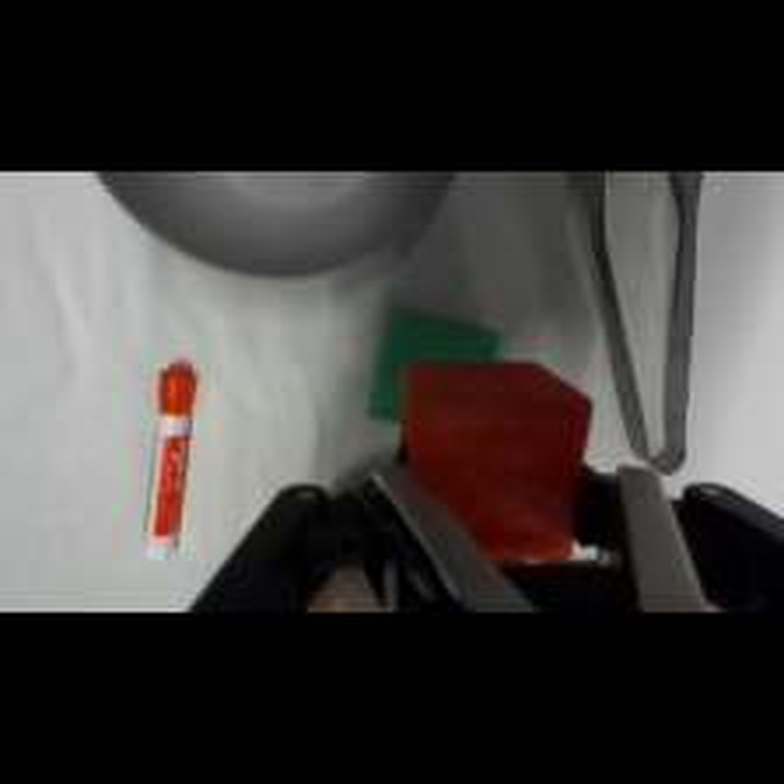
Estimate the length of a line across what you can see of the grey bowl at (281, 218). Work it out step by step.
Physical size ~ 12.4 cm
Opposite edges: (145, 224), (425, 224)
Apparent size = 425 - 145 = 280 px
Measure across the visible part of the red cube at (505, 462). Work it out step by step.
Physical size ~ 5.1 cm
Opposite edges: (407, 462), (582, 462)
Apparent size = 582 - 407 = 175 px
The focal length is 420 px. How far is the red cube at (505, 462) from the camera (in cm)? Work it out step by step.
Depth = focal length * physical size / apparent size = 420 * 5.1 / 175 = 12.2 cm
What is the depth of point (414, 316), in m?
0.218
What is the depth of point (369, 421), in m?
0.265
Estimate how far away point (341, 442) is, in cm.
26.8
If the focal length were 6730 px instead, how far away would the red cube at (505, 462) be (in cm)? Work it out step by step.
Depth = focal length * physical size / apparent size = 6730 * 5.1 / 175 = 196.1 cm
